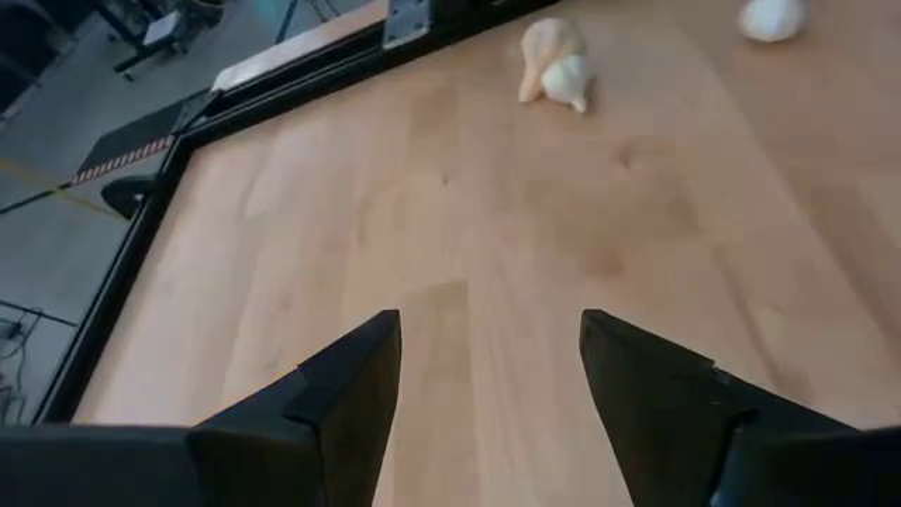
> The whitish garlic bulb at (770, 20): does the gripper go up or down in its camera picture to point straight at it?
up
> For alignment with the whitish garlic bulb at (770, 20), would you move the gripper left or right?
right
> What distance is the whitish garlic bulb at (770, 20) from the camera at (cm)? Number only.
29.2
